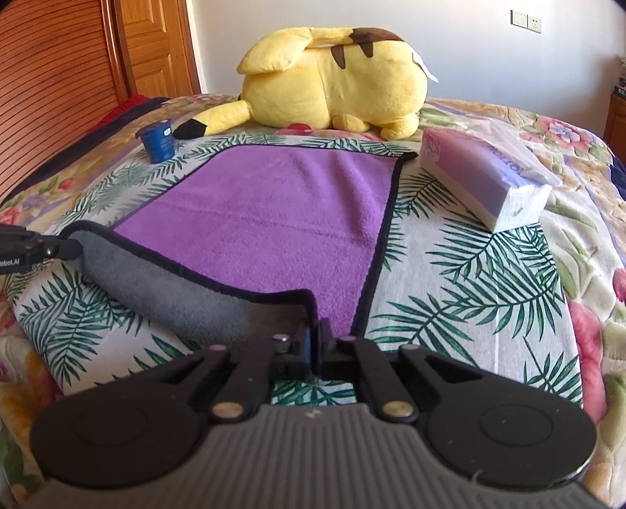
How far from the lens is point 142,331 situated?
18.4 cm

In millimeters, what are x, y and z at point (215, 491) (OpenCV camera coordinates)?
(-16, 37, 33)

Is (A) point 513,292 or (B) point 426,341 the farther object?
(A) point 513,292

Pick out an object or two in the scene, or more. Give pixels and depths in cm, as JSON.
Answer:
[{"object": "quilted printed bedspread", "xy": [470, 282], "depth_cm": 20.3}, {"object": "plush yellow toy", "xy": [337, 78], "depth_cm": 45.4}, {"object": "glossy blue cup", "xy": [159, 141], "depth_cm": 40.4}]

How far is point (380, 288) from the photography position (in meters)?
0.205

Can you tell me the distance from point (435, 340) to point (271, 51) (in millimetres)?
524

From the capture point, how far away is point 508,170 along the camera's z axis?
0.728 ft

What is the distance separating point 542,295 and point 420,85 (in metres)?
0.407

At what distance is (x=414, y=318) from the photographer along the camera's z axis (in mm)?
184

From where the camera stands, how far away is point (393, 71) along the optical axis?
1.338 feet

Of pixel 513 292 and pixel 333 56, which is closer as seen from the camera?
pixel 513 292

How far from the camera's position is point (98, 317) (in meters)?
0.193

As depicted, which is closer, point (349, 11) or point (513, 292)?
point (513, 292)

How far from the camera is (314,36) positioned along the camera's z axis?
16.95 inches

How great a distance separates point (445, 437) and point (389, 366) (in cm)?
3.2

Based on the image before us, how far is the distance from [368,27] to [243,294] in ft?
1.720

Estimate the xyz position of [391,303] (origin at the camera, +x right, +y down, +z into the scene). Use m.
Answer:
(0.053, 0.032, 0.194)

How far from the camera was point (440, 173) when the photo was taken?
0.998 ft
